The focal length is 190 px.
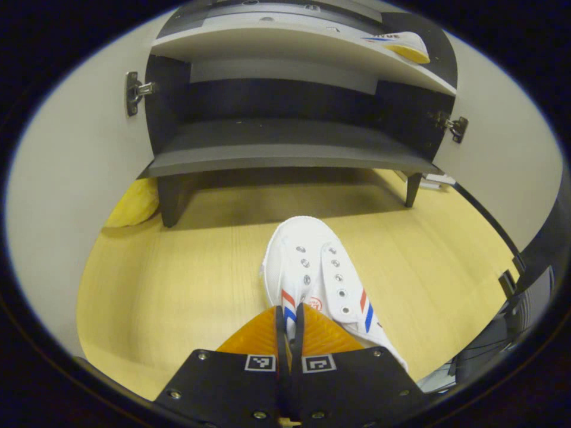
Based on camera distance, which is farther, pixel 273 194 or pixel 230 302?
pixel 273 194

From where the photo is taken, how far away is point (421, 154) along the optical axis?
28.0 centimetres

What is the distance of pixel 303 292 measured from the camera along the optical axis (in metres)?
0.14

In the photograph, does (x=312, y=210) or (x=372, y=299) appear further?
(x=312, y=210)

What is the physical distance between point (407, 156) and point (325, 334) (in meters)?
0.31

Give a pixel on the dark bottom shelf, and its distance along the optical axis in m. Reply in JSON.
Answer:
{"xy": [282, 151], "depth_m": 0.194}

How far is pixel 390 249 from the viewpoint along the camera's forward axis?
0.24 m

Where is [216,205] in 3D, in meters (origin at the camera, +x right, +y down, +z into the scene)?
(-0.108, -0.015, 0.285)

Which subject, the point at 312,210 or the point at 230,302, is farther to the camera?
the point at 312,210

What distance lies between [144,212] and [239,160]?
181 millimetres

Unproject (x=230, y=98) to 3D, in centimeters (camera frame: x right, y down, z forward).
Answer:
(-11.9, -28.4, 32.7)

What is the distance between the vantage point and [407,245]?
24.9 centimetres

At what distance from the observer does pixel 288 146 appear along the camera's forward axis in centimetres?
21.0

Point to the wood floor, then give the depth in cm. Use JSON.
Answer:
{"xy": [175, 285], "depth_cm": 17.8}

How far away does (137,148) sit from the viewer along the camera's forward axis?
124 millimetres

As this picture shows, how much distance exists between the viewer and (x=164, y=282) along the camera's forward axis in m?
0.18

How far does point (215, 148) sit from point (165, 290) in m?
0.20

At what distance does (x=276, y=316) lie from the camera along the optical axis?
0.11 m

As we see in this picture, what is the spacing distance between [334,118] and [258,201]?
0.32 m
